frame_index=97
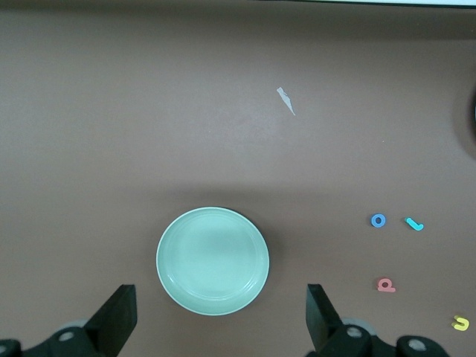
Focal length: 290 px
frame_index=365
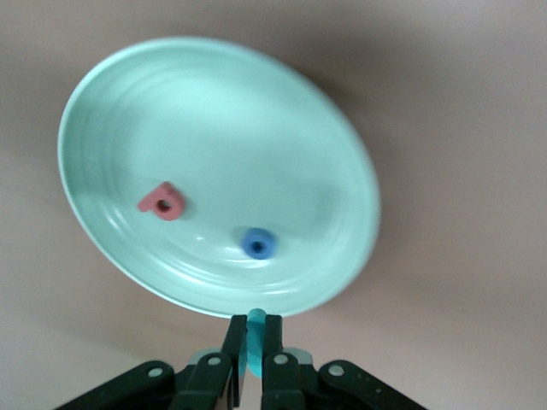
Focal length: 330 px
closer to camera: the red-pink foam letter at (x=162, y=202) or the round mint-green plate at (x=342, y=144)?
The round mint-green plate
